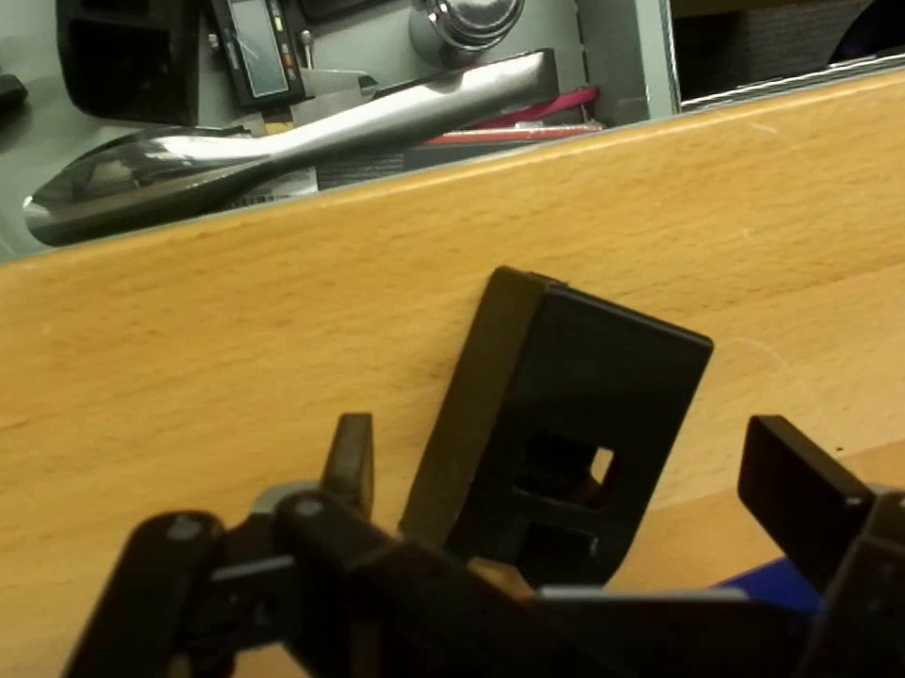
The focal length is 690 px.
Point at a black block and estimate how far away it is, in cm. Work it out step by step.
Position in the image: (575, 378)
Edges: (506, 562), (606, 302)
Size in pixels = sqrt((606 - 506)^2 + (562 - 302)^2) = 279 px
True size: about 6.6 cm
Depth = focal length * true size / size in pixels = 690 * 6.6 / 279 = 16.3 cm
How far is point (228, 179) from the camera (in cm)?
27.0
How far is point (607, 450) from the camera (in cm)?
16.6
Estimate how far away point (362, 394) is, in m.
0.193
